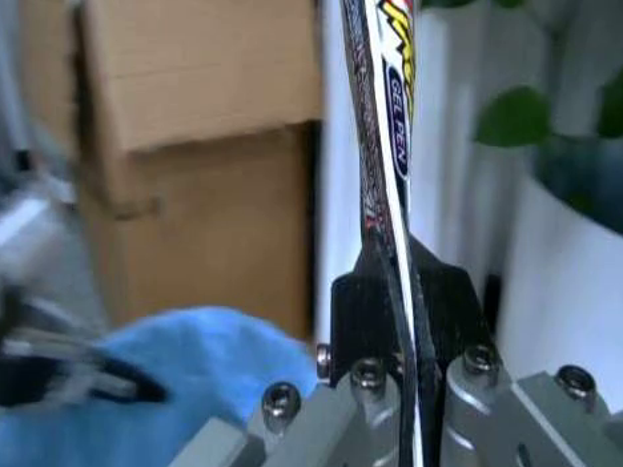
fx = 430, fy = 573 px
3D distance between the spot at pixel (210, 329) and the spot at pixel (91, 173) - 455 millimeters.
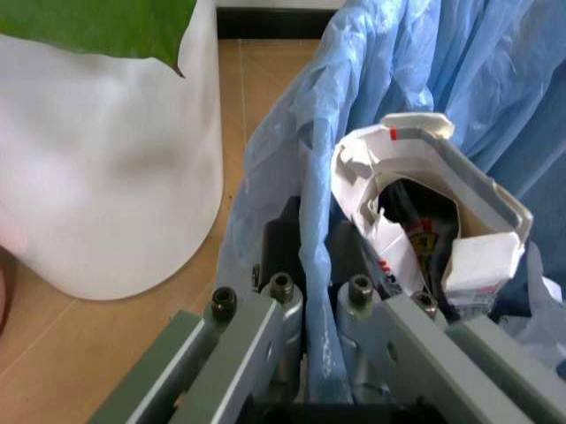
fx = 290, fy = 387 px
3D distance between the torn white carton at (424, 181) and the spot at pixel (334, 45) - 71 millimeters.
